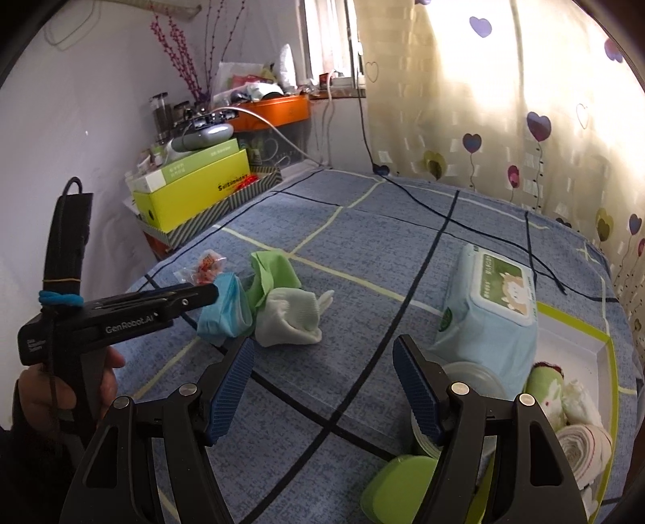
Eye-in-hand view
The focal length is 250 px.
The image puts the point at (185, 339) at a depth of 245 mm.
Measured point to point, the point at (282, 229) and the point at (140, 184) are 346 mm apart.
Between the point at (505, 384) and the point at (482, 173), the one that lies farther from the camera is the point at (482, 173).
The point at (140, 184) lies at roughly 401 mm from the camera.
